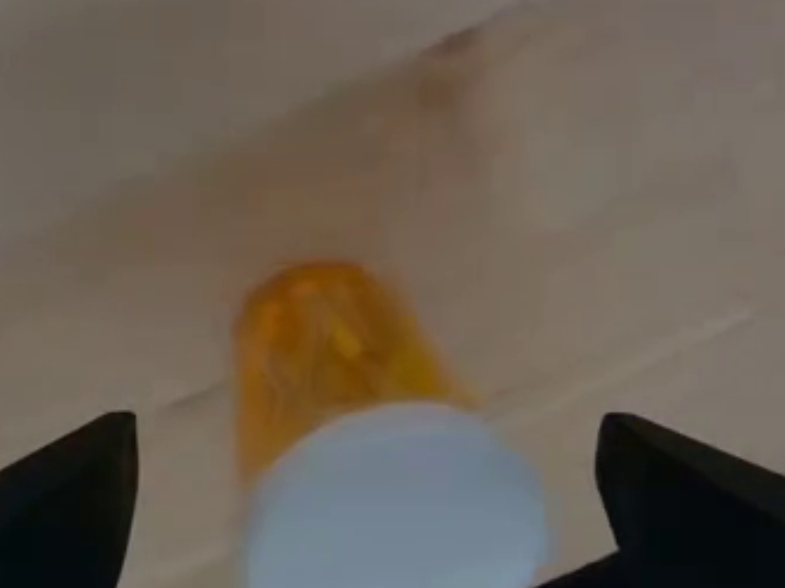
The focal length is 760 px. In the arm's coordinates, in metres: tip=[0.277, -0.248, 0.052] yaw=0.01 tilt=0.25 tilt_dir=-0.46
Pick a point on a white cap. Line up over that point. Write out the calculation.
White cap: at (364, 474)
Spot straight below the gripper: (380, 450)
Gap right in the image ≈ -0.004 m
Gap up in the image ≈ 0.001 m
Image right, in the arm's axes = (cos(yaw), sin(yaw)) = (cos(0.01), sin(0.01)) = (1.000, 0.010)
Image up, in the arm's axes = (-sin(yaw), cos(yaw)) = (-0.010, 1.000)
Move = gap right · image right + gap up · image up = -0.004 · (1.000, 0.010) + 0.001 · (-0.010, 1.000) = (-0.004, 0.001) m
Target = tip + move = (0.277, -0.248) + (-0.004, 0.001) = (0.273, -0.247) m
Distance to move = √((-0.004)² + 0.001²) = 0.004 m
Lined up before moving (within 0.02 m)? 0.004 < 0.02, so yes
